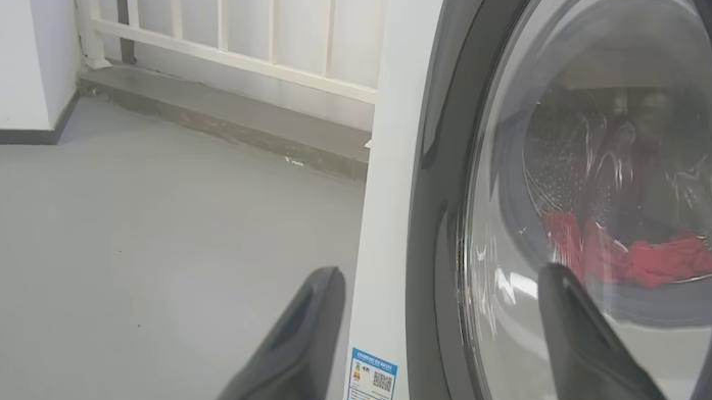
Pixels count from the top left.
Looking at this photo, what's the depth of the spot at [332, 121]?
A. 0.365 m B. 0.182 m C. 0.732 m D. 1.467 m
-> D
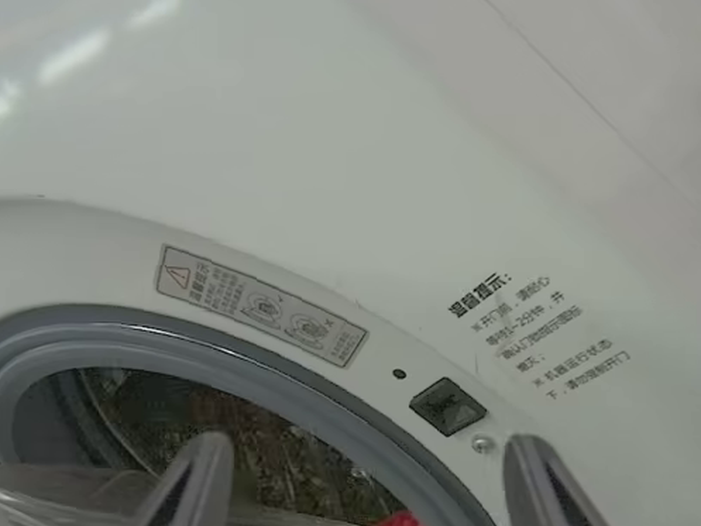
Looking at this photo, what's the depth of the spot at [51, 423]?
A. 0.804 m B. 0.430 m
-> B
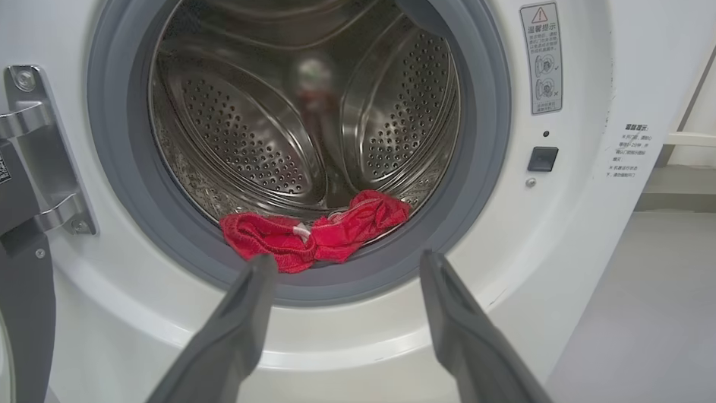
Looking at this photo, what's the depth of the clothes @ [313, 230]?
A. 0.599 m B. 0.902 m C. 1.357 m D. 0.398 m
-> D
